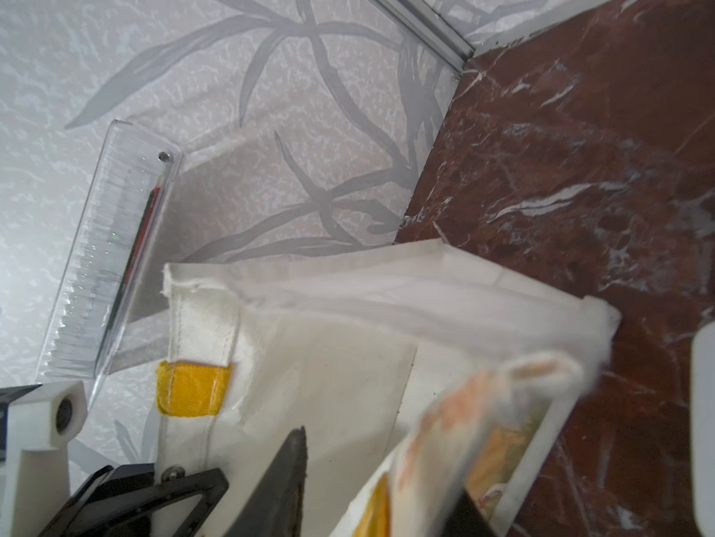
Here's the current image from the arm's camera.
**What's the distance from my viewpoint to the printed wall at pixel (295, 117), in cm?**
approximately 45.1 cm

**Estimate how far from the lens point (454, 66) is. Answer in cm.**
approximately 49.1 cm

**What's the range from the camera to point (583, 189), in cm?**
approximately 25.6 cm

